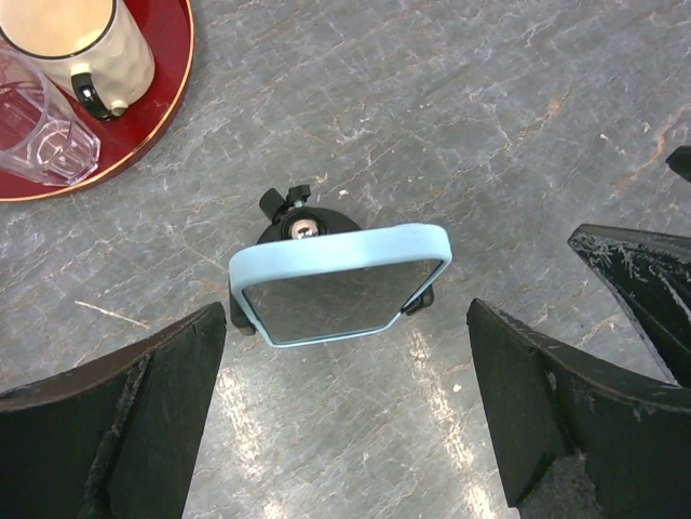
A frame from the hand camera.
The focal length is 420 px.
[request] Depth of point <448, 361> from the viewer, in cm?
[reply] 37.6 cm
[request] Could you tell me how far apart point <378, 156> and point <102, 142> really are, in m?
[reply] 0.257 m
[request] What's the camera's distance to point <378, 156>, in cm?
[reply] 40.3 cm
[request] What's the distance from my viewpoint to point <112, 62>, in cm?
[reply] 33.5 cm
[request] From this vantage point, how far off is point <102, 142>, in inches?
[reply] 15.3 in
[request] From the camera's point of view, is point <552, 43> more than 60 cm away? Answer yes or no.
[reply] no
